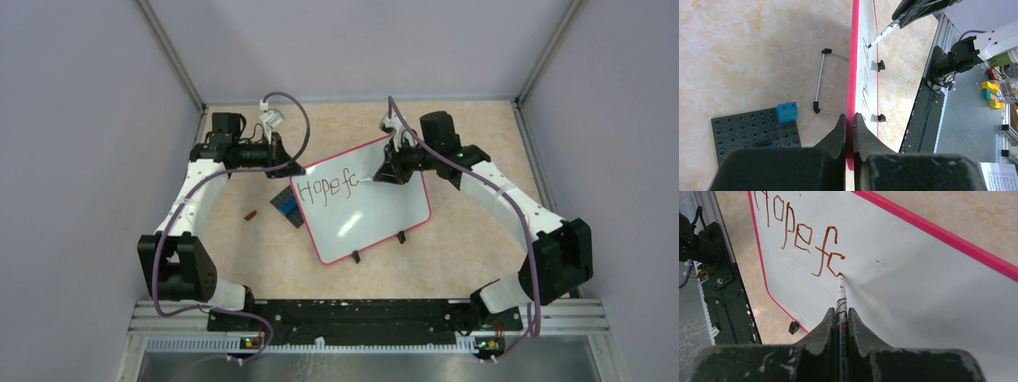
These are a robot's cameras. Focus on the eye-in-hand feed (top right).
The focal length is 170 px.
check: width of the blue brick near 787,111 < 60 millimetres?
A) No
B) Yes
B)
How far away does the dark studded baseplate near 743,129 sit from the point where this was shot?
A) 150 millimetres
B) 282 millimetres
B)
